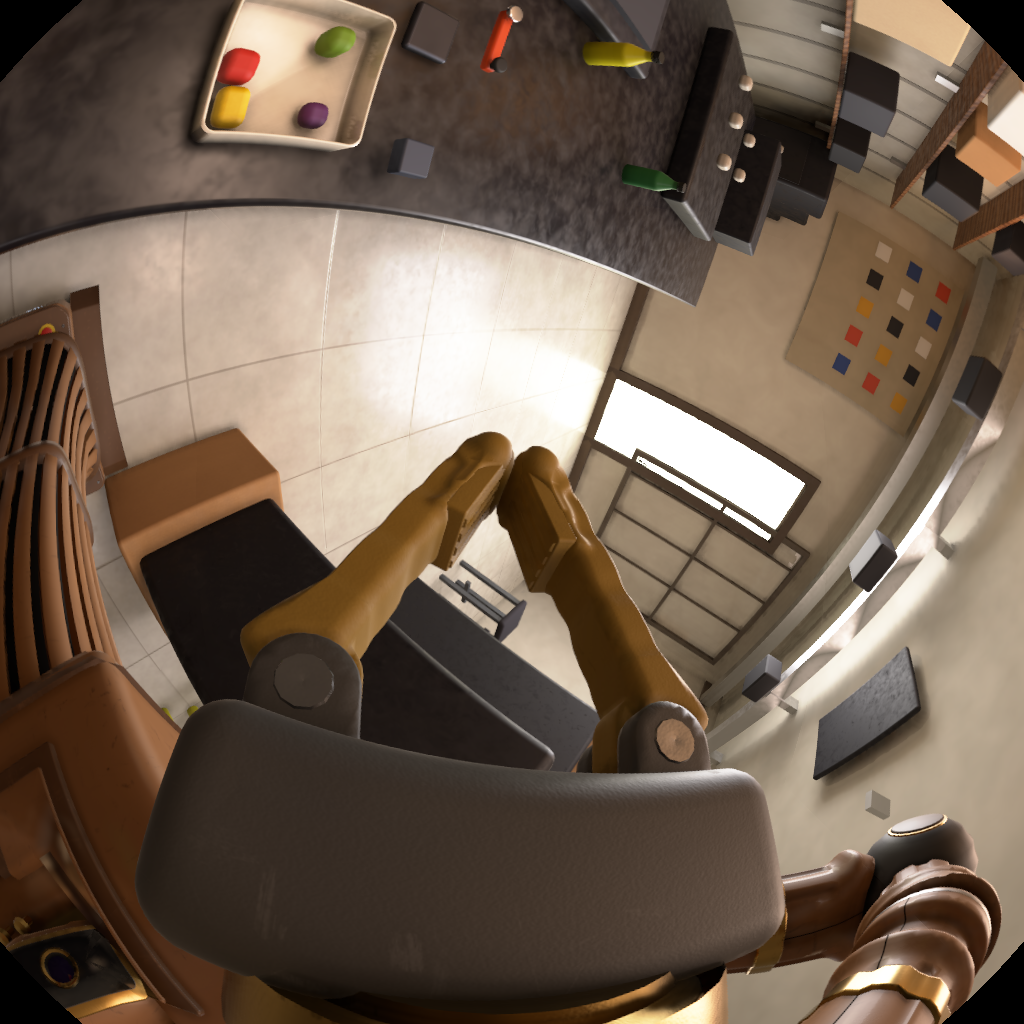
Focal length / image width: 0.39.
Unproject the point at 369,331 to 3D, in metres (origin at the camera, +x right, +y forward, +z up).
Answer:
(-0.593, 1.490, 0.751)

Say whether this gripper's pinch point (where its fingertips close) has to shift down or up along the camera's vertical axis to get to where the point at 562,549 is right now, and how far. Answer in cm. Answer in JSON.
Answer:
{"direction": "down", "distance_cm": 2.2}

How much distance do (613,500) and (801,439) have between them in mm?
2213

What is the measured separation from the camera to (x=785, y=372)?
298.2 cm

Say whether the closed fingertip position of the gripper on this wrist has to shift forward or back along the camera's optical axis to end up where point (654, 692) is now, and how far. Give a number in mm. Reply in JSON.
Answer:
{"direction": "back", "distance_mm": 63}

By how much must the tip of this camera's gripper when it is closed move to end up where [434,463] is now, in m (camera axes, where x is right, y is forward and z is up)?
(-0.469, 2.273, 0.282)

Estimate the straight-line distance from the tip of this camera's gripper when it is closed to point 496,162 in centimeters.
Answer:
69.5

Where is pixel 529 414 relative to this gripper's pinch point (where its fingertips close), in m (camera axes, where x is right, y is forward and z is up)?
(0.139, 2.957, 0.751)

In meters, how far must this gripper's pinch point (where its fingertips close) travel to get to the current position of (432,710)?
0.739

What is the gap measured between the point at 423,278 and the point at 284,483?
107.9cm

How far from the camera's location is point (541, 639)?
4.841 m

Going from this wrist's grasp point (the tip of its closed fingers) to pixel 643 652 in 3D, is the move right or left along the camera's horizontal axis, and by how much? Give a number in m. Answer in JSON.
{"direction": "right", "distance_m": 0.031}

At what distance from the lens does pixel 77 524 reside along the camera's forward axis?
12.83 inches

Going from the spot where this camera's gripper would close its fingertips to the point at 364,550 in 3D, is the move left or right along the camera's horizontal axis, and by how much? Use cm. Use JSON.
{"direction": "left", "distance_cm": 2.7}

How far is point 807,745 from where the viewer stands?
212.6 cm

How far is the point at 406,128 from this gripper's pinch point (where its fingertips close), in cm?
57.4

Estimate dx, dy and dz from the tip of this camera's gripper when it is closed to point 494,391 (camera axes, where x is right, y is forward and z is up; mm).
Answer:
(-111, 2383, 764)

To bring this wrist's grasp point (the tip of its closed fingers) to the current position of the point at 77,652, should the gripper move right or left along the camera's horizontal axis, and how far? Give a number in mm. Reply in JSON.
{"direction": "left", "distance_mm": 372}

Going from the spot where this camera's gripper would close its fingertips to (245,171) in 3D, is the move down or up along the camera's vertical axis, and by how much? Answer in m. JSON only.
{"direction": "up", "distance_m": 0.356}

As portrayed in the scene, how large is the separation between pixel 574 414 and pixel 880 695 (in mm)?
3538
